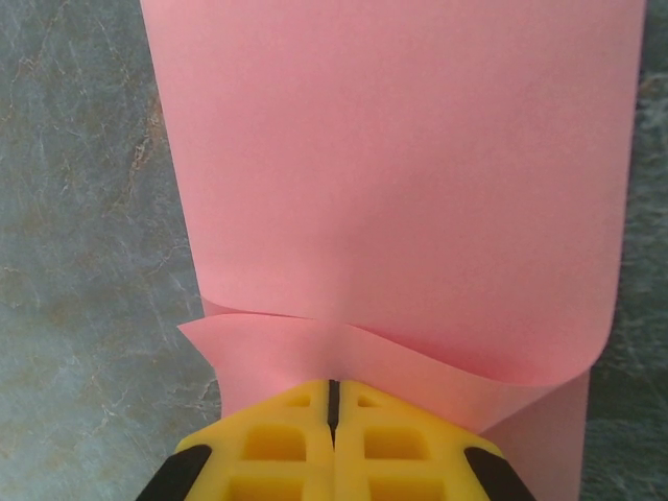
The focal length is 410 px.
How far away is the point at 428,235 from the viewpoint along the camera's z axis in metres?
0.07

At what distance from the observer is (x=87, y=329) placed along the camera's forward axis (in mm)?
176

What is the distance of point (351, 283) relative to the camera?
8.3cm

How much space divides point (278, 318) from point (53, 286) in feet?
0.48

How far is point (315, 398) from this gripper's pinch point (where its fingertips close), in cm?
1.5

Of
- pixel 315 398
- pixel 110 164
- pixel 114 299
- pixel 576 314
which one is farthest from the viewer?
pixel 114 299

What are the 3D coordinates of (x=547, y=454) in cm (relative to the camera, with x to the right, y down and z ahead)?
(3.6, 3.5, 6.9)

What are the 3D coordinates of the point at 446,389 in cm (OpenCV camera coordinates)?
(2.0, 2.7, 7.7)

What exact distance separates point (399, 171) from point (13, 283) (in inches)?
9.65

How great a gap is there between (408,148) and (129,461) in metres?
0.20

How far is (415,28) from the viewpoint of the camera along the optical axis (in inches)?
2.43

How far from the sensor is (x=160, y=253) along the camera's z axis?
0.12 meters

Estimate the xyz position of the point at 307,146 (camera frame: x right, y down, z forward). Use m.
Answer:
(-0.006, -0.020, 0.080)

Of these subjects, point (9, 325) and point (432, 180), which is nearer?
point (432, 180)

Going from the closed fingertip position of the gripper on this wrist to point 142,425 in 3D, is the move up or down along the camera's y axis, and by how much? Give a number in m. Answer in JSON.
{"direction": "down", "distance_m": 0.039}

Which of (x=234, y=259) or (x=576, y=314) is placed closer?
(x=576, y=314)

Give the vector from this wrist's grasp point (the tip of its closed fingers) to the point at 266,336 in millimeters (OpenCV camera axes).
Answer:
(-18, -13, 8)

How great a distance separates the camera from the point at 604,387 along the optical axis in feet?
0.20

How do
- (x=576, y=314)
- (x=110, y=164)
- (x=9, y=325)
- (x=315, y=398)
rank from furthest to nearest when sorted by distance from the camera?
1. (x=9, y=325)
2. (x=110, y=164)
3. (x=315, y=398)
4. (x=576, y=314)

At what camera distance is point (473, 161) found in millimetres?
63

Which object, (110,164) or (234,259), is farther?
(110,164)

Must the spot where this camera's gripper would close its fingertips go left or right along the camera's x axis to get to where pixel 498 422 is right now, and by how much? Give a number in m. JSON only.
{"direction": "right", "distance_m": 0.028}

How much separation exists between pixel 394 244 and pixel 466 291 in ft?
0.05

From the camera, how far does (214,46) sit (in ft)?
0.28

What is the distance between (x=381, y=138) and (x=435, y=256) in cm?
2.2

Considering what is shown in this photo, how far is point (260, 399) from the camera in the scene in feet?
0.36
